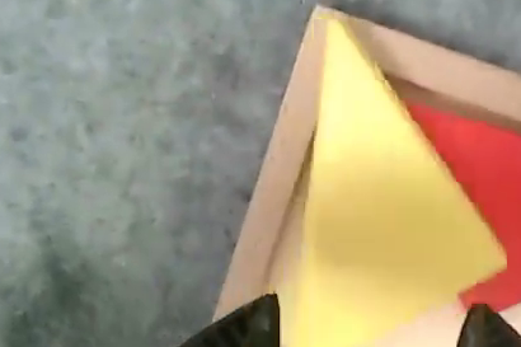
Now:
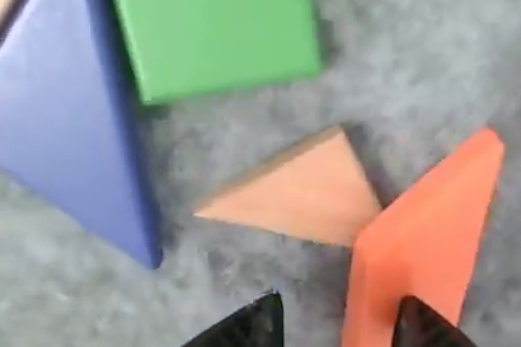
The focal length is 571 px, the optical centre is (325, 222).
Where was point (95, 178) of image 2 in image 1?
out of view
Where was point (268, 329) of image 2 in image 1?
on the gripper
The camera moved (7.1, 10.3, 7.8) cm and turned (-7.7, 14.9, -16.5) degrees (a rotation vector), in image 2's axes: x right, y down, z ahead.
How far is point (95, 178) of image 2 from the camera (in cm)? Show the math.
In image 1: out of view, so can't triangulate
Estimated depth ≈ 11.2 cm
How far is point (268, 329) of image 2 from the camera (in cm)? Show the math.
In image 1: it moves with the camera, so can't triangulate
Estimated depth ≈ 11.4 cm
